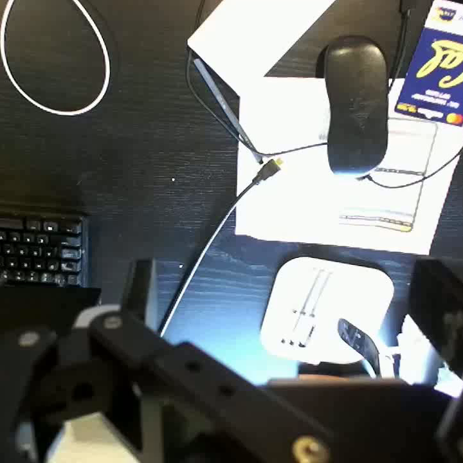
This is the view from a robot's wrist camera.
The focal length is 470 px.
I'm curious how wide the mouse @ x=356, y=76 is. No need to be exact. 6 centimetres
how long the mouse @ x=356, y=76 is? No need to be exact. 16 centimetres
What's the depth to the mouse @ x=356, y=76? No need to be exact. 54 centimetres
